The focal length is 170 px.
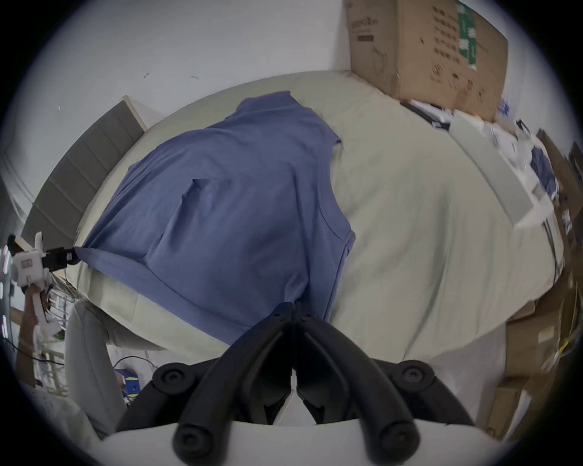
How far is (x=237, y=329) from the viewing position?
0.147 meters

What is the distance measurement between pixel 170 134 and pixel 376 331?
2.561ft

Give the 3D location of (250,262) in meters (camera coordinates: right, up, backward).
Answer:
(-0.043, -0.031, -0.178)

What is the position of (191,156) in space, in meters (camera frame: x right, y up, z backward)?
(-0.194, 0.149, -0.279)

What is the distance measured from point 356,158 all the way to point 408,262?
16.1 centimetres

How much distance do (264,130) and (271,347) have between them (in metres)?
0.325

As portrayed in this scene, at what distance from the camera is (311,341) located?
0.070 m

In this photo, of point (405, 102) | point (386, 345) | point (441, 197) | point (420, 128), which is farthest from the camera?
point (405, 102)

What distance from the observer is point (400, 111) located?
301mm

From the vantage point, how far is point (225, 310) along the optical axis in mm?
157

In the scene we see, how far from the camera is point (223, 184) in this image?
0.230 m

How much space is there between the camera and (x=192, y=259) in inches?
7.23

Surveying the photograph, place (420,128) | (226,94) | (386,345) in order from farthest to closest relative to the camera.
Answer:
(226,94)
(420,128)
(386,345)

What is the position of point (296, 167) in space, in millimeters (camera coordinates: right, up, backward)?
(7, 91, -229)

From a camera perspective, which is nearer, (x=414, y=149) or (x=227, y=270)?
(x=227, y=270)

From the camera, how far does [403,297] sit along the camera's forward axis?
0.419ft

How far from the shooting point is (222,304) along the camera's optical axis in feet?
0.523

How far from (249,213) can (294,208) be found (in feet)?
0.177

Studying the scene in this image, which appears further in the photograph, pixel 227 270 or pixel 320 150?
pixel 320 150

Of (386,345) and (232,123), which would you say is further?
(232,123)

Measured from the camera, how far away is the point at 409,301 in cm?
12.5

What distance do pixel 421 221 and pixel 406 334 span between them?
121mm

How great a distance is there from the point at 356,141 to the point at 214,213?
0.246 m
